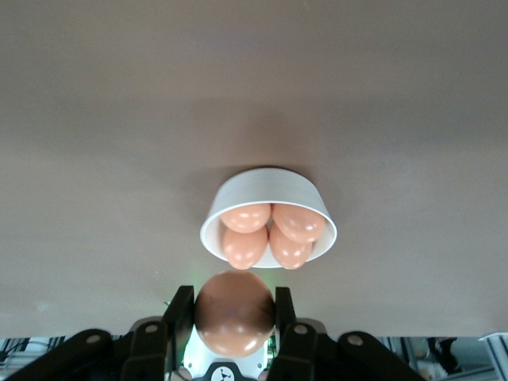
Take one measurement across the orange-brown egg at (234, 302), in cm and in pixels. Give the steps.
Real size: about 3.9 cm
Endpoints: (234, 270), (234, 357)
Size in the image = 357 - 270 = 87 px
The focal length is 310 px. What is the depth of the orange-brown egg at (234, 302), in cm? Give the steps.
Distance from the camera = focal length * real size / size in the image = 310 * 3.9 / 87 = 13.9 cm
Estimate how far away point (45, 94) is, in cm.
20.3
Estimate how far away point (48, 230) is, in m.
0.345
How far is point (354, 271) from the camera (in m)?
0.433
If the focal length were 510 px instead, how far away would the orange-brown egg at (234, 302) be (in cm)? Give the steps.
Distance from the camera = focal length * real size / size in the image = 510 * 3.9 / 87 = 22.9 cm
